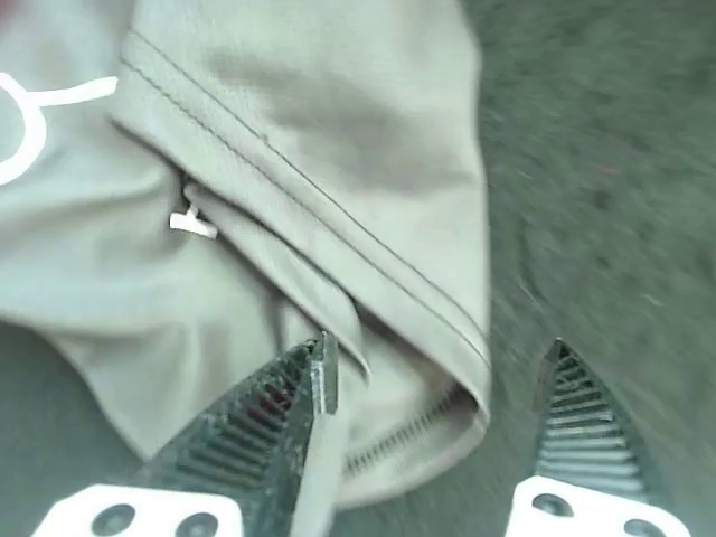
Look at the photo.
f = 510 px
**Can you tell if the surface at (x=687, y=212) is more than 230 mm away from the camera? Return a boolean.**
False

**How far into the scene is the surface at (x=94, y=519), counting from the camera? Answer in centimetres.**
~7 cm

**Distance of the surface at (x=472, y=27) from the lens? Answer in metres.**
~0.17 m

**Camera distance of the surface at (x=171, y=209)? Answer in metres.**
~0.16 m

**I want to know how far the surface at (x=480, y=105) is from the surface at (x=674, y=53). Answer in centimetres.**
~6 cm

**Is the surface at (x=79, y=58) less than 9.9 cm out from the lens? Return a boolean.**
False

